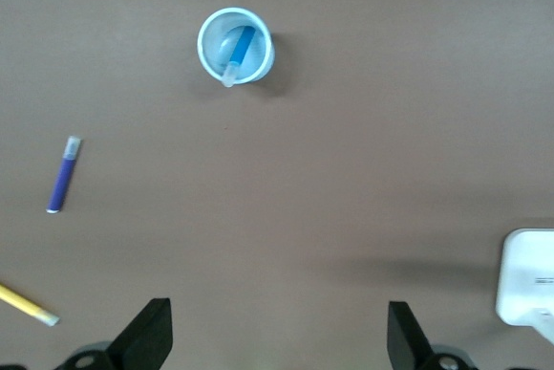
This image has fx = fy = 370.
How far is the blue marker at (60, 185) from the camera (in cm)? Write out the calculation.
Real size ≈ 13.2 cm
Endpoints: (52, 213), (76, 137)
Size in the image = √((76 - 52)² + (213 - 137)²) = 80 px
Distance = focal length × real size / size in the image = 370 × 13.2 / 80 = 61.0 cm
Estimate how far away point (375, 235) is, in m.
0.606
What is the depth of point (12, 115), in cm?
57.2
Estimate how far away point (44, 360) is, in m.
0.665
